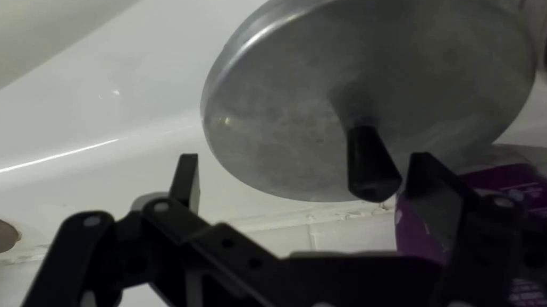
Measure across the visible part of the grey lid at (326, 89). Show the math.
Real size ~ 14.0 cm
Edge pixels: (203, 129), (524, 27)
Size in pixels = sqrt((524 - 203)**2 + (129 - 27)**2) = 337 px
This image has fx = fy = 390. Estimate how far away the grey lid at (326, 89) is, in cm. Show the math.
Distance from the camera = focal length * real size / size in pixels = 390 * 14.0 / 337 = 16.2 cm
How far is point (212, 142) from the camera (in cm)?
19.9
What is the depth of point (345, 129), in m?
0.190
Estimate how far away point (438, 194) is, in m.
0.137
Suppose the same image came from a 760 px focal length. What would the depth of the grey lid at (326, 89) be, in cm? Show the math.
Distance from the camera = focal length * real size / size in pixels = 760 * 14.0 / 337 = 31.6 cm
